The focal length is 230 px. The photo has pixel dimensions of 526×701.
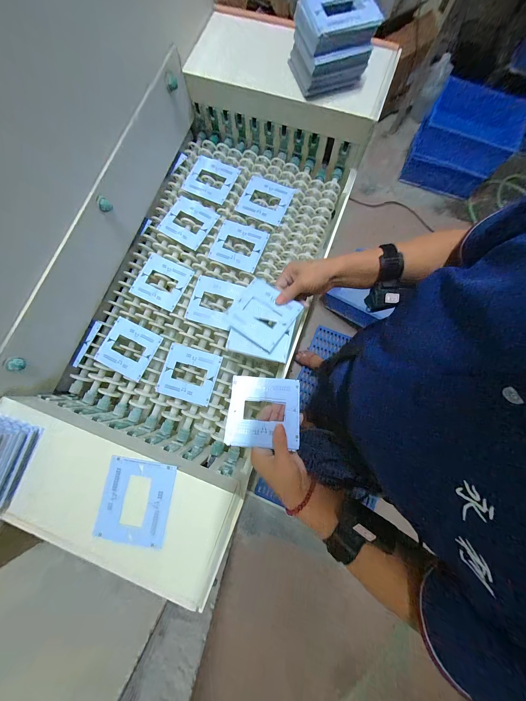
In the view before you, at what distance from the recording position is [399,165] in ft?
5.07

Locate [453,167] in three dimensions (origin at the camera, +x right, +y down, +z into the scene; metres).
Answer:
(1.203, -1.155, 1.468)

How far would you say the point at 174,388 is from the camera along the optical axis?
454 millimetres

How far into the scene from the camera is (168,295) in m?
0.49

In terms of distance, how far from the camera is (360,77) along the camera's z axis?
45.4 cm

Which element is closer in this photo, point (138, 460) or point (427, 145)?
point (138, 460)

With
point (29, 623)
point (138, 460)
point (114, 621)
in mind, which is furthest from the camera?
point (114, 621)

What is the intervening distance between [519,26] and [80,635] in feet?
10.89

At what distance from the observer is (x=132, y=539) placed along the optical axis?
0.32 metres

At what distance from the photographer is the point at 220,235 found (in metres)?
0.52

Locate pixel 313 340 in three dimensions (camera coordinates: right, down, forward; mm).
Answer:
(317, -64, 1462)

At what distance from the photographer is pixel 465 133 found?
1335 millimetres

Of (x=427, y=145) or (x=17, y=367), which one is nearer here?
(x=17, y=367)

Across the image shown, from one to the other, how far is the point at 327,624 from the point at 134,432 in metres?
1.53

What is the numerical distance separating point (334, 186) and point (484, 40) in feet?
7.09

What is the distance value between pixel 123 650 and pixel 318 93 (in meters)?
1.14

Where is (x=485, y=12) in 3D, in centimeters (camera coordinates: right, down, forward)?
(124.5, -189.2, 130.2)

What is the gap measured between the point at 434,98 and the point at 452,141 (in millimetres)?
672

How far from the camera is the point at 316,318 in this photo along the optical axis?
4.801ft

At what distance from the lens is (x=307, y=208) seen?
542 mm

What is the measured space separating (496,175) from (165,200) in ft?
7.08

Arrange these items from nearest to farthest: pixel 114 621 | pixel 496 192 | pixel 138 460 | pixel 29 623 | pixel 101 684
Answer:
pixel 138 460 < pixel 101 684 < pixel 29 623 < pixel 114 621 < pixel 496 192

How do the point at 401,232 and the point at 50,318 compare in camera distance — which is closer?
the point at 50,318
